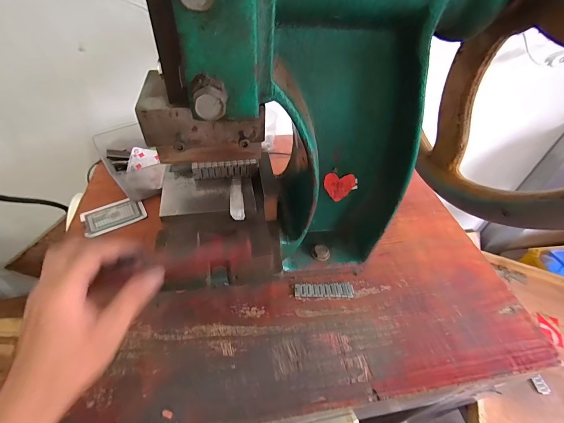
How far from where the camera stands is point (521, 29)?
0.750 feet

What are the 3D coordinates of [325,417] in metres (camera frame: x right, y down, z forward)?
(0.056, 0.266, 0.371)

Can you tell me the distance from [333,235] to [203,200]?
7.33 inches

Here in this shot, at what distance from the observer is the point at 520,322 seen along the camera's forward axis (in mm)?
355

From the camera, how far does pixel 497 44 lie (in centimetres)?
25.2

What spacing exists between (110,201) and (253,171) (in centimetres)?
27.7

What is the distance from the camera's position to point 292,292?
1.205 ft

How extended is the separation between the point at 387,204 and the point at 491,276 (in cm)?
18.1

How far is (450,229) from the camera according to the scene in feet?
1.504

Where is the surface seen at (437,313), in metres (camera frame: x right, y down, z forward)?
(0.195, 0.127, 0.360)

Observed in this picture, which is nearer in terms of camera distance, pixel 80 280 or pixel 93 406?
pixel 80 280

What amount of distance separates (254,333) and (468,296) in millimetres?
279

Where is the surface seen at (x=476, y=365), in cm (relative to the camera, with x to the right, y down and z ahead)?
(21.5, 17.0, 31.8)

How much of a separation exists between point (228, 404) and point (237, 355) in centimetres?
4.6

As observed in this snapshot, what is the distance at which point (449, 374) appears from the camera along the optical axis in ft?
1.015

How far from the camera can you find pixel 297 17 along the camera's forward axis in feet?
0.667

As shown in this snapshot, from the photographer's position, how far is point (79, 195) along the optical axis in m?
0.475

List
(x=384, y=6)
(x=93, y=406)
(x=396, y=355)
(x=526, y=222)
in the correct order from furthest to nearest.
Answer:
(x=396, y=355)
(x=93, y=406)
(x=526, y=222)
(x=384, y=6)

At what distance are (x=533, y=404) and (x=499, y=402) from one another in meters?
0.058

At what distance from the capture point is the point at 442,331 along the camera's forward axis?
0.342 meters

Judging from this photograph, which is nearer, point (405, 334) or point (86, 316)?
point (86, 316)

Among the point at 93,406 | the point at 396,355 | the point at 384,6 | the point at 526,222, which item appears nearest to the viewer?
the point at 384,6
